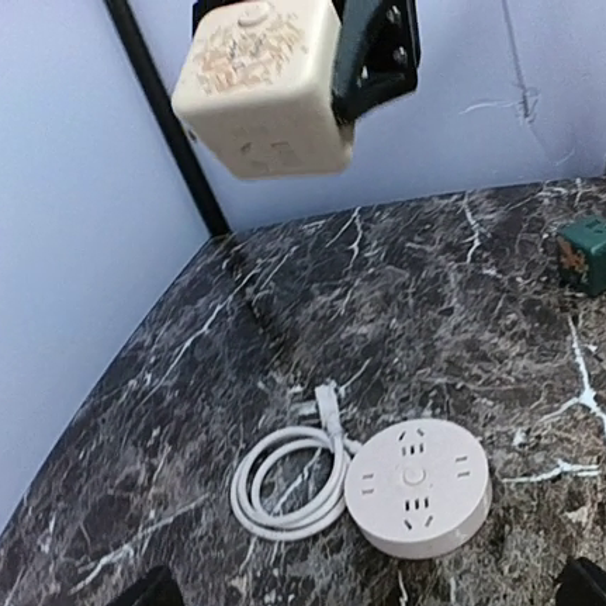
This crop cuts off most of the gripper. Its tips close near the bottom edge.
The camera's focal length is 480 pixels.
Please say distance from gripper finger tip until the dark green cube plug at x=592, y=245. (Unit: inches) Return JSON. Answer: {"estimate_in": 15.9}
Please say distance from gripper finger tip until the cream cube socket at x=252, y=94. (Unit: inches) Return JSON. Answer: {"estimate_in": 5.9}
